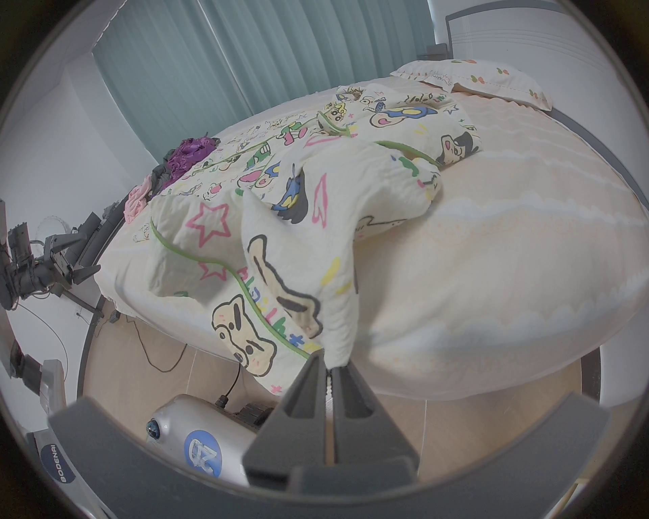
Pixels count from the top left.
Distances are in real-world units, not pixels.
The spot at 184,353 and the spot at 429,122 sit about 0.96 m from each other.
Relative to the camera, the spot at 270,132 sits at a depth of 0.32 m.
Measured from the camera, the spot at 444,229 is 0.09 m away.
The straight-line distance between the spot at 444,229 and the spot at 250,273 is 0.12 m.
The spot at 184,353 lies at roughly 0.57 m from the camera.
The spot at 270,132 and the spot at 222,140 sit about 0.55 m from each other.
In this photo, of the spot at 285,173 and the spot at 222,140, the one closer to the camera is the spot at 285,173.
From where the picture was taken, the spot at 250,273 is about 0.10 m away.
